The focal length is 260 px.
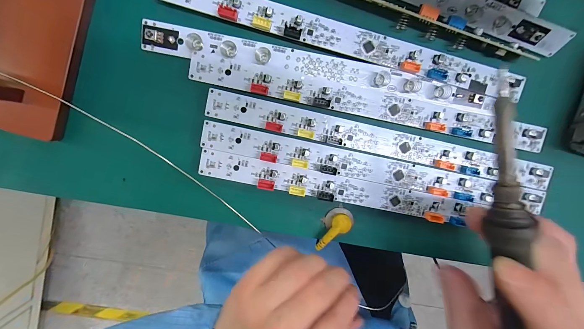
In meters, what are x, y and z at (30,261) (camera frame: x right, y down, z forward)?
(-0.765, 0.283, 0.753)

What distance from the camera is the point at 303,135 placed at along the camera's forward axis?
0.658 feet

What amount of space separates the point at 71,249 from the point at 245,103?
3.638ft

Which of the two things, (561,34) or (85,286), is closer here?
(561,34)

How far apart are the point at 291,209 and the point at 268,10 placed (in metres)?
0.158

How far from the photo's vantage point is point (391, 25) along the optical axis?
0.208 metres

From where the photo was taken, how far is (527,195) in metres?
0.220

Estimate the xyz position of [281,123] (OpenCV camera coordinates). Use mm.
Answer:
(-8, -32, 200)

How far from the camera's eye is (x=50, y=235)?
2.714 feet

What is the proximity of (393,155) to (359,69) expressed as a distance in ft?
0.242

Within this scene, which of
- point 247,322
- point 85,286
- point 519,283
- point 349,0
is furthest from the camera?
point 85,286

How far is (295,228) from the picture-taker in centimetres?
22.7

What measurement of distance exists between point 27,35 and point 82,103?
5.3cm

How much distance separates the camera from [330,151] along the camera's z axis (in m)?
0.206

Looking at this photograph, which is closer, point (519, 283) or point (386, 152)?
point (519, 283)

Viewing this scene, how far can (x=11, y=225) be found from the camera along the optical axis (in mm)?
665

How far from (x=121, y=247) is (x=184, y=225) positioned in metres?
0.236

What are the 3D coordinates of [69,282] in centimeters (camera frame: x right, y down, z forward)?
(-80.3, 42.6, 92.8)

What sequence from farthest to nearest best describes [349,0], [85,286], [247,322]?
[85,286], [349,0], [247,322]

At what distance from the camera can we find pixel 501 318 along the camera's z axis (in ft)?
0.482

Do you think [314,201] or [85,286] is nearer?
[314,201]

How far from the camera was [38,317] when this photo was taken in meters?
0.847

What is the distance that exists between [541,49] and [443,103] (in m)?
0.098
